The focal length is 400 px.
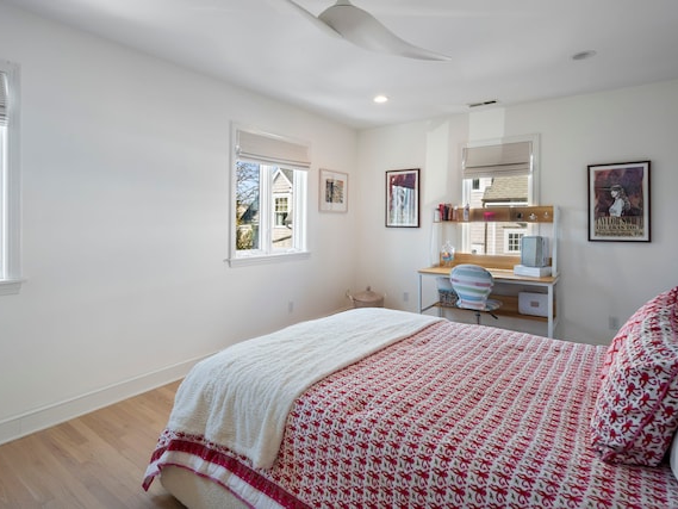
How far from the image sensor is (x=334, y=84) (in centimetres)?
346

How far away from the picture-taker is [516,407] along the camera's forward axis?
1.39 m

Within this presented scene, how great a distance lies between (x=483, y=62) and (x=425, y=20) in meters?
0.83

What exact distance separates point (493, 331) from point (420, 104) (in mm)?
2654

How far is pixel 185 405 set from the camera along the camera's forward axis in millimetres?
1646

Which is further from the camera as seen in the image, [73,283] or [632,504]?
[73,283]

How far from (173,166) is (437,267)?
2.88 m

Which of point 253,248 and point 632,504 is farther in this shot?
point 253,248

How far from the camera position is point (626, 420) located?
109 centimetres

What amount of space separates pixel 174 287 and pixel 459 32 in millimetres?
2713

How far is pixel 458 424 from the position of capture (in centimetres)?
125

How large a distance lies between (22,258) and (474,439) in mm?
2550

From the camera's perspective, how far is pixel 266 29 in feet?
8.17

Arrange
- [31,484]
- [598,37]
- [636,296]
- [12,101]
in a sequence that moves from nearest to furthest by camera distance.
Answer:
[31,484], [12,101], [598,37], [636,296]

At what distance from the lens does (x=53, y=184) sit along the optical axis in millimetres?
2389

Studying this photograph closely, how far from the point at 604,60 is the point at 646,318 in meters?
2.42

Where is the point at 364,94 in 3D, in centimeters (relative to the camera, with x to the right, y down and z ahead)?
(23, -150, 376)

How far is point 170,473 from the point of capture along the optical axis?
167cm

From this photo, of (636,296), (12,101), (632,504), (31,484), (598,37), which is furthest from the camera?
(636,296)

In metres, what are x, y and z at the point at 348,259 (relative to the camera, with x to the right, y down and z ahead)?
(0.12, 0.06, 5.14)

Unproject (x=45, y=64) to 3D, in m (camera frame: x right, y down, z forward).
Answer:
(-1.75, -1.13, 2.34)

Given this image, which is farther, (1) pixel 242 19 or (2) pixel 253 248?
(2) pixel 253 248

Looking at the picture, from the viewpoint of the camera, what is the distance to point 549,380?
162cm
